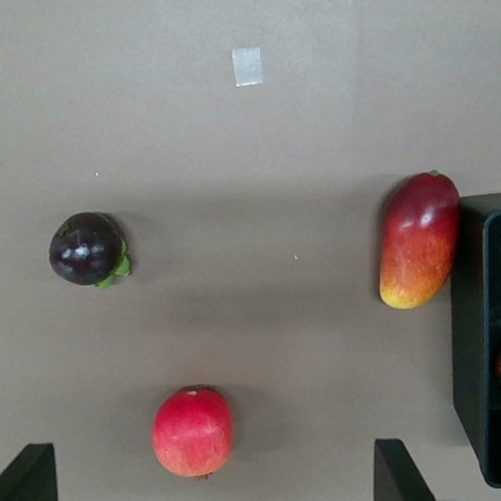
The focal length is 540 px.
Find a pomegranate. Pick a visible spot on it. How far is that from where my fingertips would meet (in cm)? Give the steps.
Where the fingertips would meet: at (218, 453), depth ≈ 16.4 cm
Pomegranate: at (194, 430), depth ≈ 47.8 cm
Forward = object depth - fingertip depth = 47.8 - 16.4 = 31.4 cm
Right of the fingertips ≈ -4.1 cm
Down from the fingertips ≈ 9.9 cm
Distance = √(forward² + right² + down²) = √(31.4² + (-4.1)² + 9.9²) = 33.2 cm
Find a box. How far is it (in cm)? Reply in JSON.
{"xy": [471, 327], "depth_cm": 45.1}
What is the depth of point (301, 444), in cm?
55.4
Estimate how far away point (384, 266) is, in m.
0.469
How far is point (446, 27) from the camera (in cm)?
44.7
